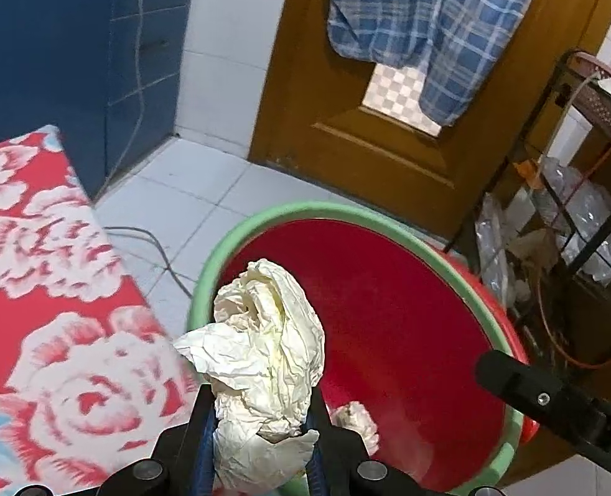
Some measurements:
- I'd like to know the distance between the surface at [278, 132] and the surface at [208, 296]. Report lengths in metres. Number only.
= 1.088
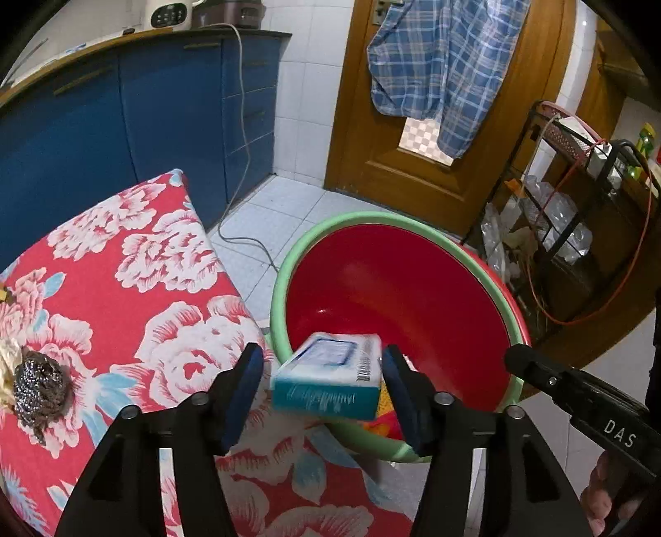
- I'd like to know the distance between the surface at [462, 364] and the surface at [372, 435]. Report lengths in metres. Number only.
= 0.202
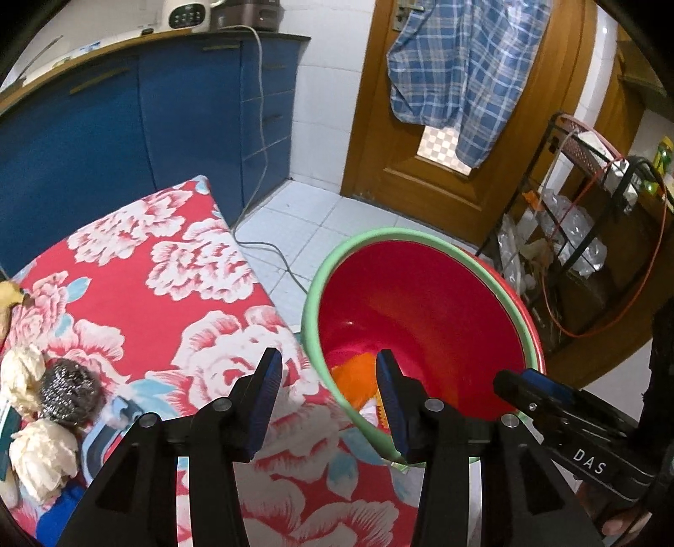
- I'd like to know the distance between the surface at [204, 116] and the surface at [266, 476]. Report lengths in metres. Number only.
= 0.844
